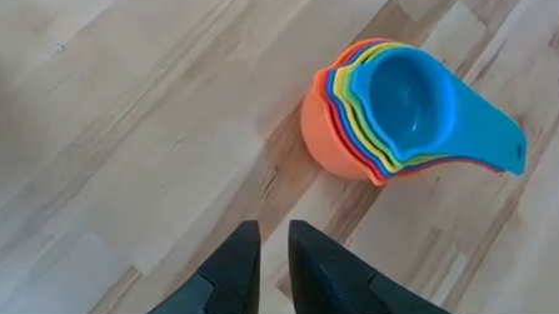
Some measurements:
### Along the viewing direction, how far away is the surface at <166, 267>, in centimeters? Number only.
24.1

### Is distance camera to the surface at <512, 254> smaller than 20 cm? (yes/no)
No

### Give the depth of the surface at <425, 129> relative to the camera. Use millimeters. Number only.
248

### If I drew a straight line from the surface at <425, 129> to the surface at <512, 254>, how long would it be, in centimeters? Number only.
15.8

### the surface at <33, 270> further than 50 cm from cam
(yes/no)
No

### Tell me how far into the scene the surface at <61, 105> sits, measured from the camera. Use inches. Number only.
9.3

